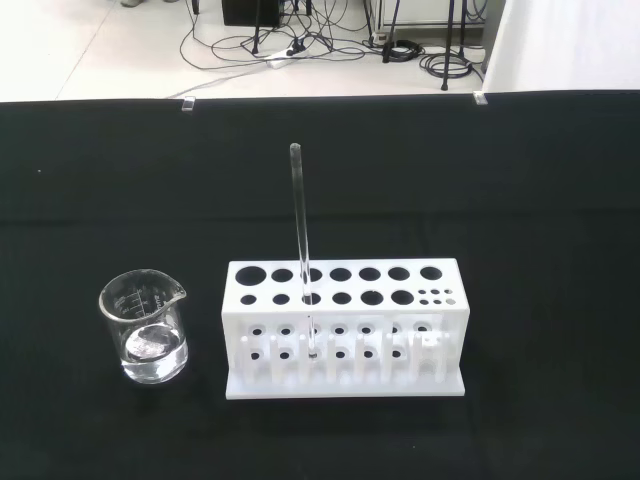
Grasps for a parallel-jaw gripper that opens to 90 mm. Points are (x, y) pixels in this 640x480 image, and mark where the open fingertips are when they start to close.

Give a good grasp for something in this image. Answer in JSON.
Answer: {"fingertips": [[281, 174], [317, 177]]}

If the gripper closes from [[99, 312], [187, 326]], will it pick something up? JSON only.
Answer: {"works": true}

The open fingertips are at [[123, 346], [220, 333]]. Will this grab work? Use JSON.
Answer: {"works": false, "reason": "finger_hits_object"}

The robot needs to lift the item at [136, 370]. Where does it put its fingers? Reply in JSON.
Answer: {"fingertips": [[97, 328], [194, 299]]}

